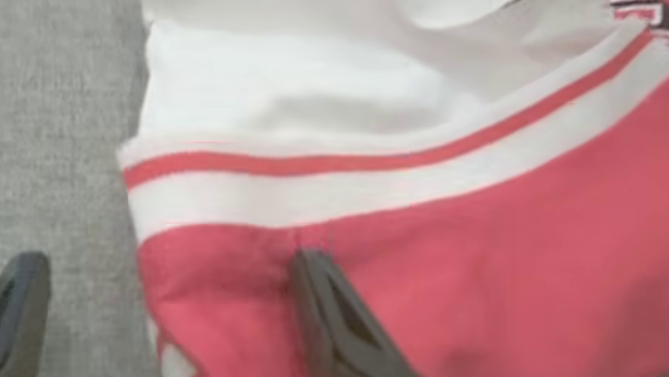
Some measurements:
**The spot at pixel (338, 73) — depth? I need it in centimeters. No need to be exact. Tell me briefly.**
Roughly 14 centimetres from the viewpoint.

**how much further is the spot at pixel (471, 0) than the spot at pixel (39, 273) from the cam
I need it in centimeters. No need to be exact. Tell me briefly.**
About 7 centimetres.

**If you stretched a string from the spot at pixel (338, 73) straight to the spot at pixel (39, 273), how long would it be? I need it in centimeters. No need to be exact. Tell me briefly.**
Around 8 centimetres.

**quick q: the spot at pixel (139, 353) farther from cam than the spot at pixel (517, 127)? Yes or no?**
No.

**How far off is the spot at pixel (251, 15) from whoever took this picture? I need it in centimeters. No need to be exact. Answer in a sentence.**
I'd say 15 centimetres.

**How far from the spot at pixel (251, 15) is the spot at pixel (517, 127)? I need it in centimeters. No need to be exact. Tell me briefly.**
Somewhere around 7 centimetres.

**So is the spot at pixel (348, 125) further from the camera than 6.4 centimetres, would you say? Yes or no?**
Yes.

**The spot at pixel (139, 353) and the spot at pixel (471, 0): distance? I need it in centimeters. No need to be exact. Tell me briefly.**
roughly 11 centimetres

